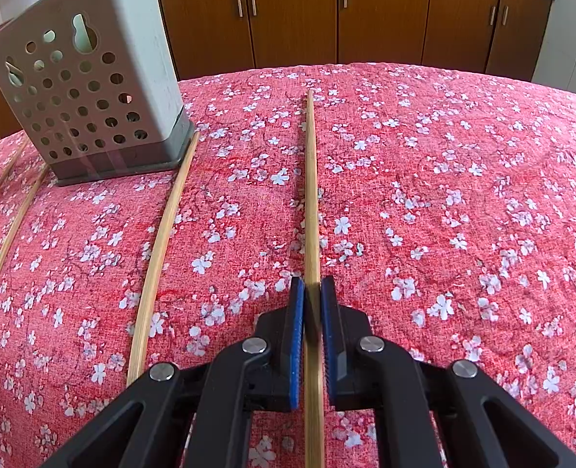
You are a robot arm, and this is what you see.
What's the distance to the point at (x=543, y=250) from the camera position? ~122 mm
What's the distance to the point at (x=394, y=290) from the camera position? ~125 mm
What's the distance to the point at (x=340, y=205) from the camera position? ~158 mm
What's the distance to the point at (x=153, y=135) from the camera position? ~170 mm
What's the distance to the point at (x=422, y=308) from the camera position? ~118 mm
